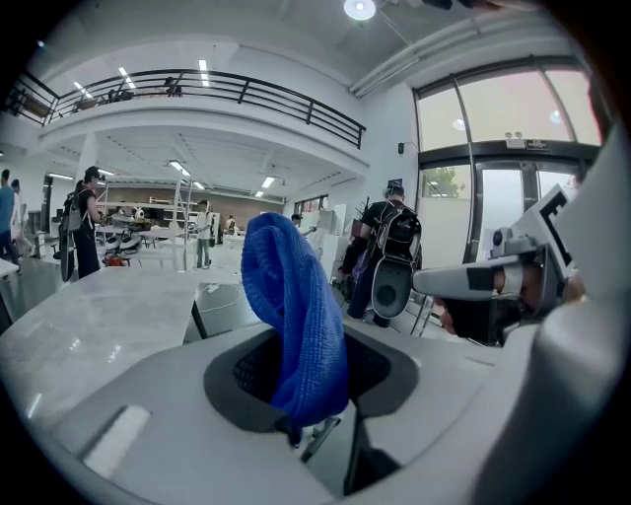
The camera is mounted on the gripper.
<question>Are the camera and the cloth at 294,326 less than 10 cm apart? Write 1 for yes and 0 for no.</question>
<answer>1</answer>
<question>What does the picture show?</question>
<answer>A blue cloth is held up by a gripper in a large, bright indoor workspace with people, tables and an upper balcony in the background.</answer>
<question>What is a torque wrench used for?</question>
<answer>A torque wrench is used to tighten bolts or nuts to a specific torque.</answer>
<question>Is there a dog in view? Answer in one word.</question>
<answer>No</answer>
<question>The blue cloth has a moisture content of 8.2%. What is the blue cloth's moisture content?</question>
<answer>The blue cloth's moisture content is 8.2%.</answer>
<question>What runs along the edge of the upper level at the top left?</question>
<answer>A black railing.</answer>
